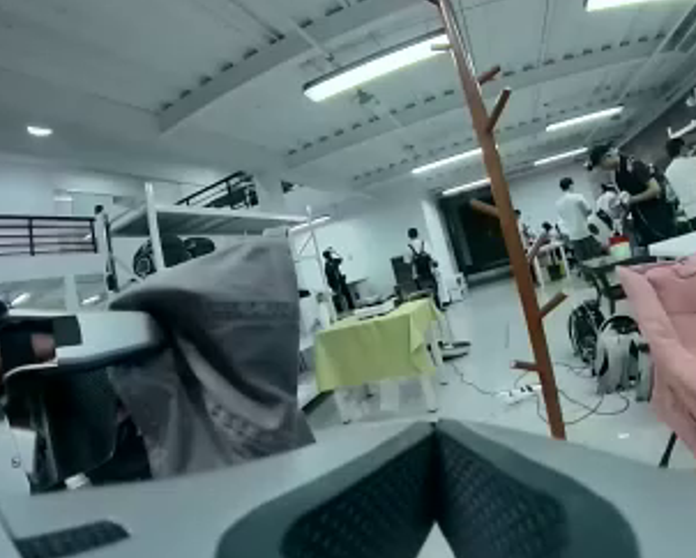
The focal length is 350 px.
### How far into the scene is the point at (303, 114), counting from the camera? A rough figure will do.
131 inches.

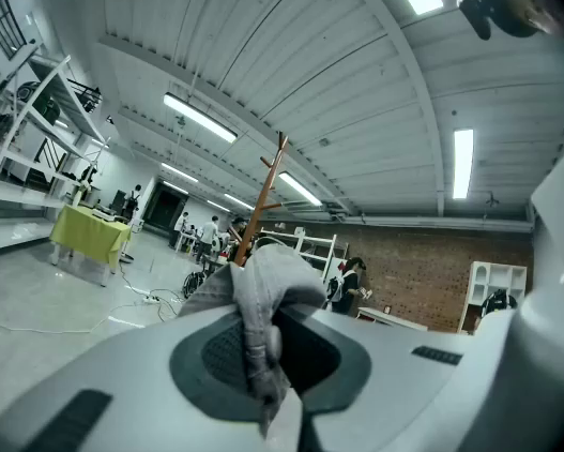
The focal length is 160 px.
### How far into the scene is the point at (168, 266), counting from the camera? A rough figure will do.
115 inches.

